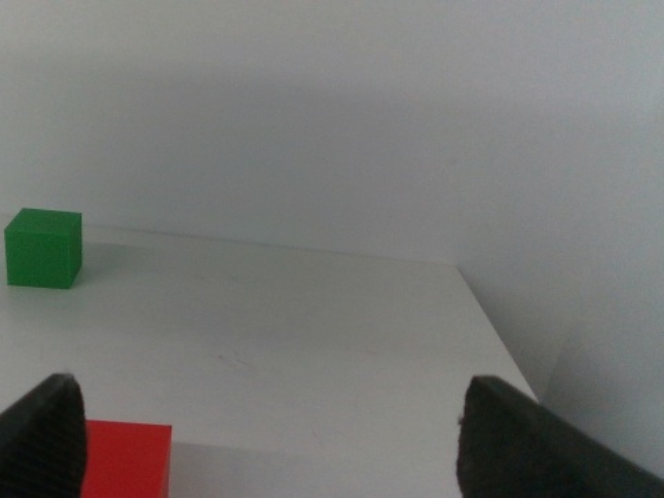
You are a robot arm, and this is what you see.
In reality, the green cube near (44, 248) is 2.5 inches wide.
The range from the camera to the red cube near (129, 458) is 11.3 inches.
